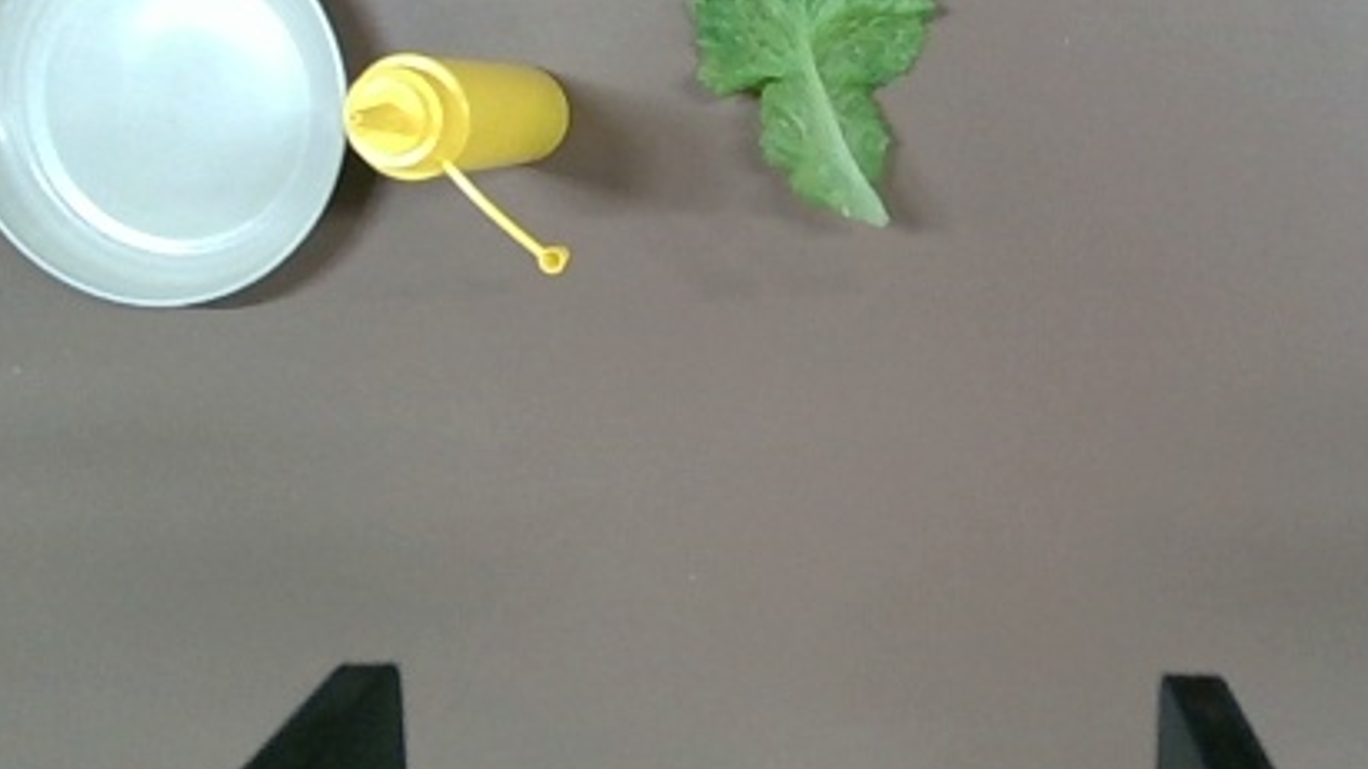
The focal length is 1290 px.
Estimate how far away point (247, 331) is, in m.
0.648
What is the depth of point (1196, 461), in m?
0.626
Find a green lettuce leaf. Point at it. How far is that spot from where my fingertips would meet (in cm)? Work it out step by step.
Where the fingertips would meet: pixel (792, 703), depth ~ 16.4 cm
Green lettuce leaf: pixel (813, 4), depth ~ 59.4 cm
Forward = object depth - fingertip depth = 59.4 - 16.4 = 43.0 cm
Right of the fingertips ~ -1.8 cm
Down from the fingertips ~ -16.5 cm
Total distance = sqrt(forward**2 + right**2 + down**2) = sqrt(43.0**2 + (-1.8)**2 + (-16.5)**2) = 46.1 cm
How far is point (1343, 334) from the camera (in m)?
0.616
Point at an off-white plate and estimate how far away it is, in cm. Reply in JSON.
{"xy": [141, 64], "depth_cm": 62.9}
